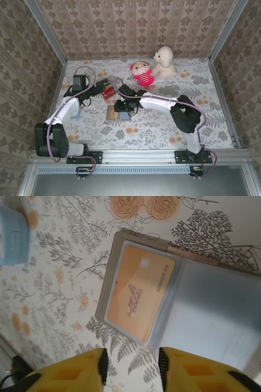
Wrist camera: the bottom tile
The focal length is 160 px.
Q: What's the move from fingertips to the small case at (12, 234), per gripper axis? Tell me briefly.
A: You'd move 17.9cm to the left, 5.2cm up and 18.4cm forward.
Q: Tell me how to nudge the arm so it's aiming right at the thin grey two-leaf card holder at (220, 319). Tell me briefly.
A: That's 6.6cm to the right and 0.4cm up.
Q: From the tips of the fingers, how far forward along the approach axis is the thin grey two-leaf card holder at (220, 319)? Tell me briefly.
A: Around 3.1cm forward.
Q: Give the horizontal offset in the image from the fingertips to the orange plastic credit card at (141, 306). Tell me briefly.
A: Roughly 0.8cm to the right for the orange plastic credit card at (141, 306).
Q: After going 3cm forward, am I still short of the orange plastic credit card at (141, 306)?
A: yes
